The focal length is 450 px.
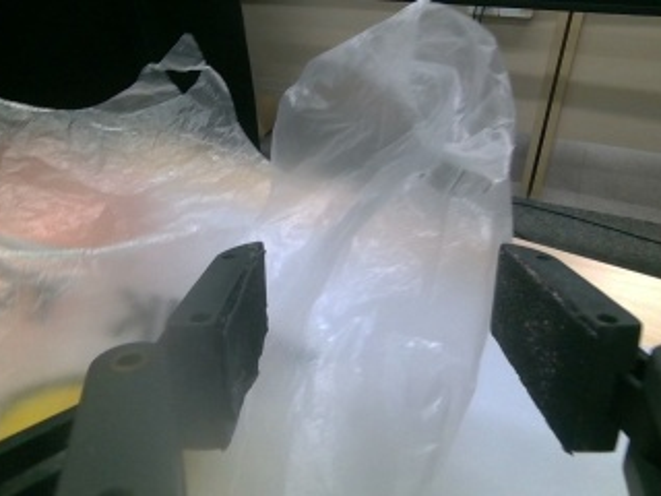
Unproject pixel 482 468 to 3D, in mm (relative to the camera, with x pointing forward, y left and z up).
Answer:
(266, -91, -132)

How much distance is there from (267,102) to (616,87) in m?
1.220

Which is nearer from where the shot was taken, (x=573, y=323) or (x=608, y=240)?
(x=573, y=323)

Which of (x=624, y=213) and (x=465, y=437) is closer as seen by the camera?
(x=465, y=437)

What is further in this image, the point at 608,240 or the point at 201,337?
the point at 608,240

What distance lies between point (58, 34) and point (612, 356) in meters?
1.394

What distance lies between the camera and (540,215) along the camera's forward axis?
57.14 inches

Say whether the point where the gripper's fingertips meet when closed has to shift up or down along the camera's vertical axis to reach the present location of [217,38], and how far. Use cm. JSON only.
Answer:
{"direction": "up", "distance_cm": 61.7}

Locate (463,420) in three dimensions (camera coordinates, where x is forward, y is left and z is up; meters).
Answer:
(0.285, -0.086, -0.110)

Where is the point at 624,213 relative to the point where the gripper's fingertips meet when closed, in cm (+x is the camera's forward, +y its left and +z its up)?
(131.0, -94.2, 11.7)

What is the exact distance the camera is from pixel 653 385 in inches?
2.45

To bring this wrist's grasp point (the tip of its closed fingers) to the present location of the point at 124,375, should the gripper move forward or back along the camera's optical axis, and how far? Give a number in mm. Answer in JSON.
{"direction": "back", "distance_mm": 49}

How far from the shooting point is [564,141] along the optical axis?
4.434ft

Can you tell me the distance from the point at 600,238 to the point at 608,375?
4.900 feet

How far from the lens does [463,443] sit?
0.902ft

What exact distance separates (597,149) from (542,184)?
195 mm

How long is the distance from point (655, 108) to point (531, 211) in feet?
1.438

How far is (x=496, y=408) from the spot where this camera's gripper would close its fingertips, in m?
0.229

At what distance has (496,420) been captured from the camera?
0.287m

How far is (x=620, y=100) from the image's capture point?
1.207 m

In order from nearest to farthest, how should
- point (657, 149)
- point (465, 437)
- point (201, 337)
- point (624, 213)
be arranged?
point (201, 337), point (465, 437), point (657, 149), point (624, 213)

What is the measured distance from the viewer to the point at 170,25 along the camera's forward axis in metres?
1.293

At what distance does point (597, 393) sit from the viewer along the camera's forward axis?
0.228 ft

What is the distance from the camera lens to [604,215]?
4.639 ft

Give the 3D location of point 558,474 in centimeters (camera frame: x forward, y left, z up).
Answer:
(26.1, -13.5, -13.4)

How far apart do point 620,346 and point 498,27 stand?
54.53 inches

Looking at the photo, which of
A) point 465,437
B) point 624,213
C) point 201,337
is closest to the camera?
point 201,337
